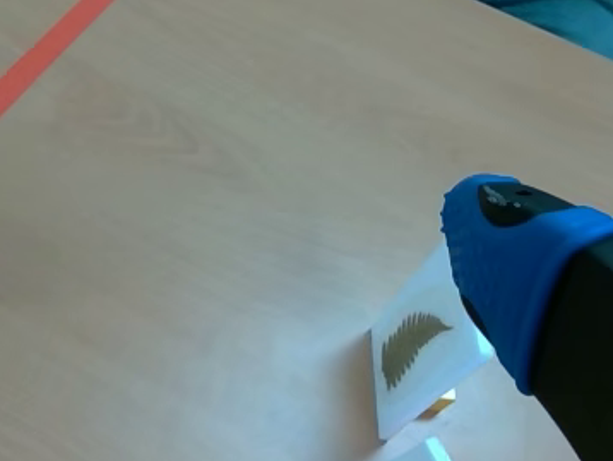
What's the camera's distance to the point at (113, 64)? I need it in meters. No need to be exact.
0.45 m

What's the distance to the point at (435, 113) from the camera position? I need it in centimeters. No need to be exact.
51 cm

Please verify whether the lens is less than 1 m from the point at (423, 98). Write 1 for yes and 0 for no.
1

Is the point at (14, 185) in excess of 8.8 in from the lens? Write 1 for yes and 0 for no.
1

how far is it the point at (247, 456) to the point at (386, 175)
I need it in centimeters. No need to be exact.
21 cm

